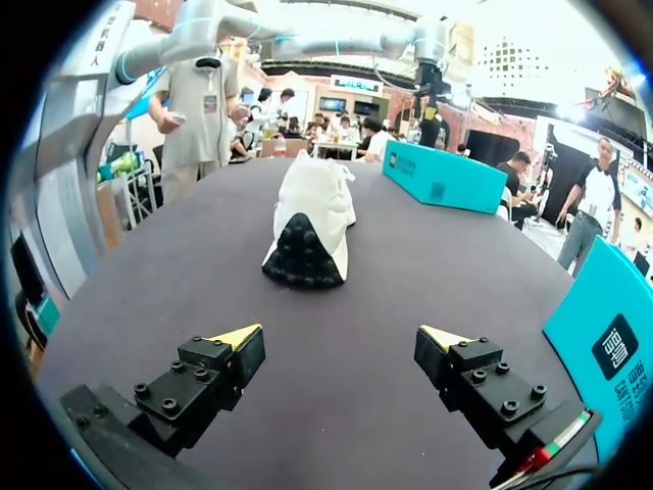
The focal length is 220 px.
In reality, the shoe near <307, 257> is 6.7 cm wide.
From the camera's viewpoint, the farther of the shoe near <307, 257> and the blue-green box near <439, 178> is the blue-green box.
